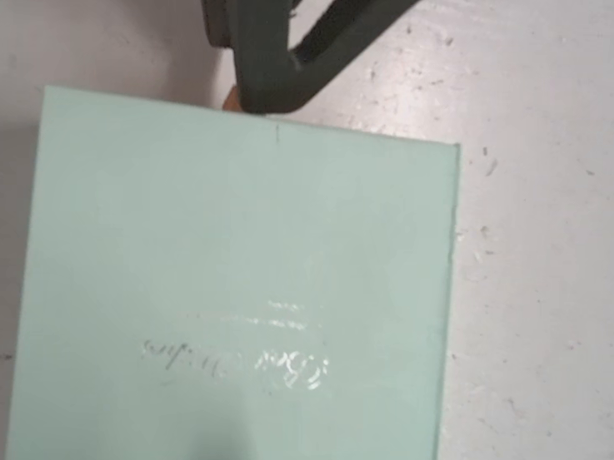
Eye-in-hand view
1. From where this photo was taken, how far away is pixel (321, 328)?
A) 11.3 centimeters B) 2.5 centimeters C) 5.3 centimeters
A
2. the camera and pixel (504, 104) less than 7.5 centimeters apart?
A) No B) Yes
A
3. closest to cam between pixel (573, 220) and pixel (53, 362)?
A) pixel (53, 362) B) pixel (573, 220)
A
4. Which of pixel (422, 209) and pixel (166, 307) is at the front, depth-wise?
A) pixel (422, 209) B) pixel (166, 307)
B
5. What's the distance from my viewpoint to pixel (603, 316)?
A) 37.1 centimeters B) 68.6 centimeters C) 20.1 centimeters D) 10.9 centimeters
C
